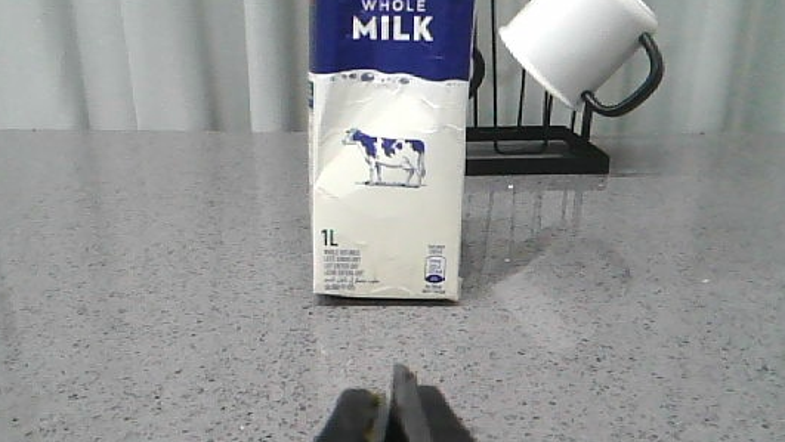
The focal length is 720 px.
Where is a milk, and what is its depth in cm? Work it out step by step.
Pixel: (391, 37)
Endpoints: (311, 118), (464, 123)
Span in the image = sqrt((464 - 311)**2 + (123 - 118)**2) = 153 px
Physical span ~ 7.0 cm
Depth = focal length * physical span / span in the image = 720 * 7.0 / 153 = 32.9 cm
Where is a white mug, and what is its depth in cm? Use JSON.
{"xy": [584, 22], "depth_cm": 52.3}
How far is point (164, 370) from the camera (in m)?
0.310
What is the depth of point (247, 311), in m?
0.363
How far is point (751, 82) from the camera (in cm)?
75.0
